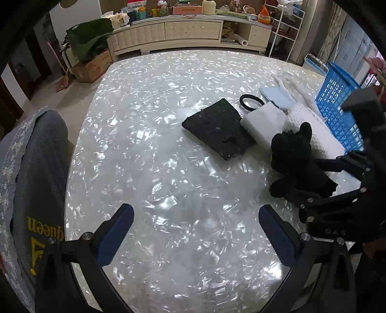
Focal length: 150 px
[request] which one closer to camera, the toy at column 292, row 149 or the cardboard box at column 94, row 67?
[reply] The toy.
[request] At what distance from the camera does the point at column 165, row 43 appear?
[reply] 107.1 cm.
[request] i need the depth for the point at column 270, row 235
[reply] 8.1 cm.
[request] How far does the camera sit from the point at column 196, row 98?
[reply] 24.3 cm.
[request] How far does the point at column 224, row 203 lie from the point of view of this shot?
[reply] 16.7 cm.
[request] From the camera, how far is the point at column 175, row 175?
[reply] 18.0 cm.
